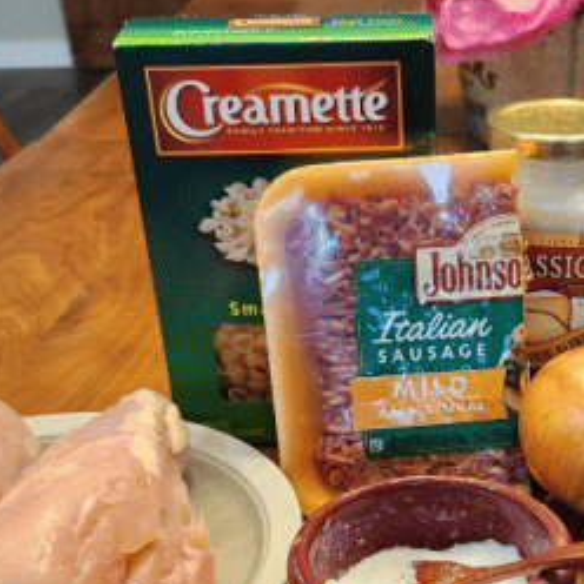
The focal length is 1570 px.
From the image, the width of the creamette pasta box at column 234, row 154 is estimated at 5.0 inches.
In this image, the depth of the creamette pasta box at column 234, row 154 is roughly 26.1 inches.
